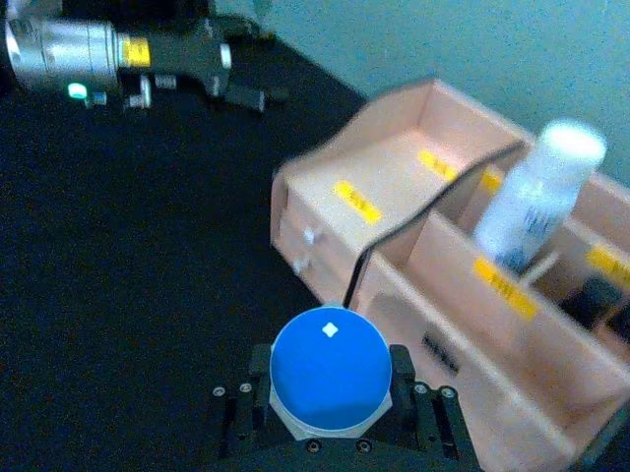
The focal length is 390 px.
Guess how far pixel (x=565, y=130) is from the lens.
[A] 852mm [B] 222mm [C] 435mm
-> [B] 222mm
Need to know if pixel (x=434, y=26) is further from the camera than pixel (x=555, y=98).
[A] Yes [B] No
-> [A] Yes
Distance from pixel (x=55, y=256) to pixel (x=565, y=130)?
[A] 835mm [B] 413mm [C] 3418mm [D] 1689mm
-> [B] 413mm
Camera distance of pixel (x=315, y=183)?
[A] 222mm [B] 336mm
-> [B] 336mm
